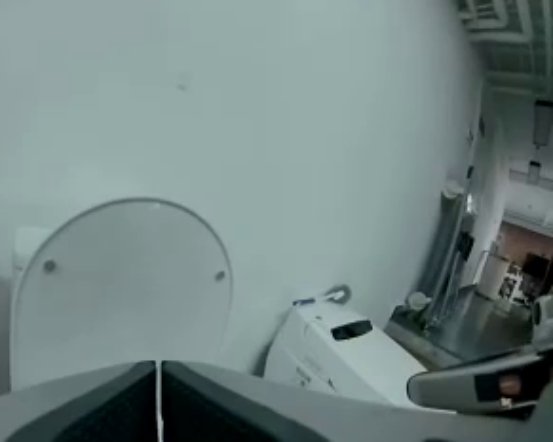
Of the point at 284,266 and the upright lid at 122,289, the lower depth value goes to the upright lid at 122,289.
The scene depth at the point at 145,289 is 39 centimeters.
Comparing how far the point at 10,403 and the point at 249,224 are from the camera, the nearer is the point at 10,403.
Measured from the camera, the point at 287,378 is 92 centimeters away.
The Euclidean distance from the upright lid at 122,289 to the point at 249,224 measures 49 centimeters.
The point at 325,274 sits 120 centimeters from the camera.
The point at 371,264 and the point at 145,289 are 129 centimeters apart.
